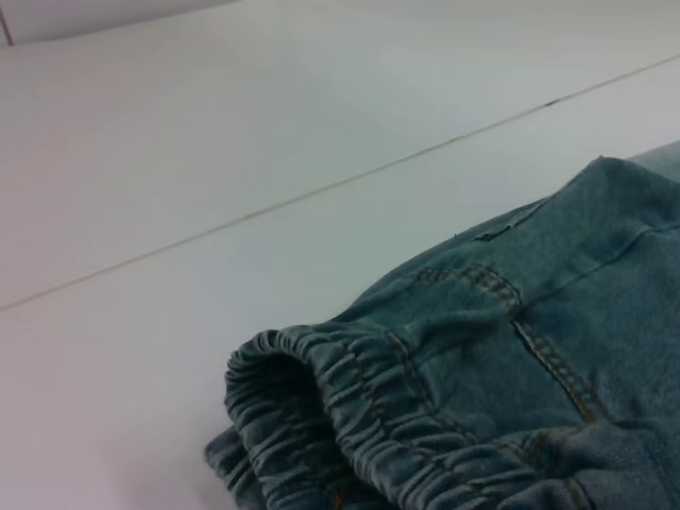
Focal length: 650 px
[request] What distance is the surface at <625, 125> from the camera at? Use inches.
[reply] about 20.6 inches
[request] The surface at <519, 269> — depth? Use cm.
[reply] about 32.2 centimetres
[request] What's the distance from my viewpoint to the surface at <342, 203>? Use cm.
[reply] about 44.1 centimetres
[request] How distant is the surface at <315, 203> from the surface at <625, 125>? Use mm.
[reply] about 267 millimetres
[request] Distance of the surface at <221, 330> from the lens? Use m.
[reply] about 0.336 metres
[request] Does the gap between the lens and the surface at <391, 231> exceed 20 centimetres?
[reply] yep
